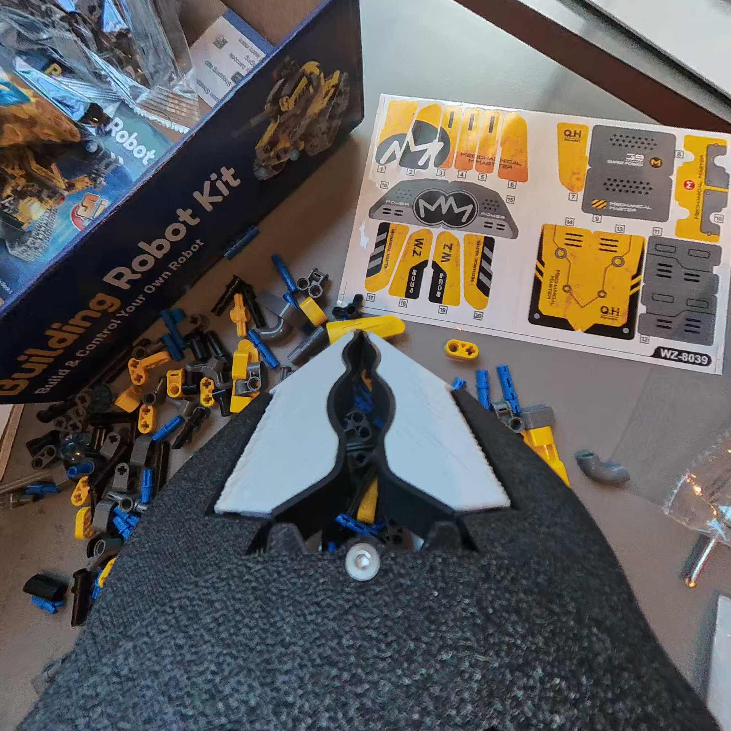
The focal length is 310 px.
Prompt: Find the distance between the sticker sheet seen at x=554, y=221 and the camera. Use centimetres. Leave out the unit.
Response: 16.3

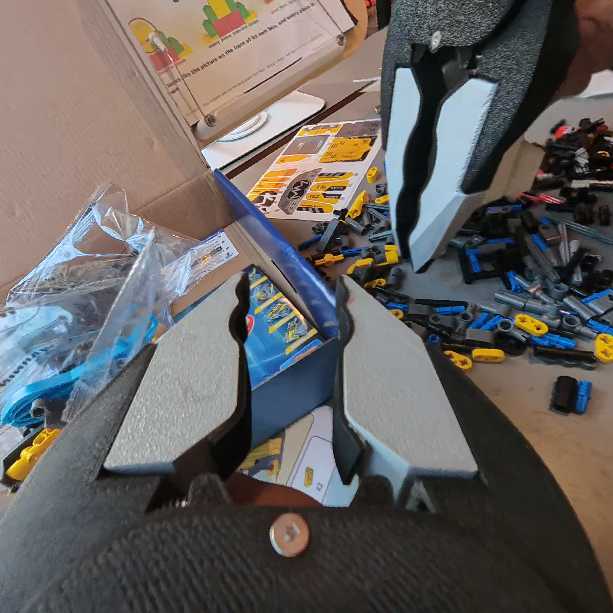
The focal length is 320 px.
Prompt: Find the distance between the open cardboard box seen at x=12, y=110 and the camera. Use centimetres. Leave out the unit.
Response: 25.9

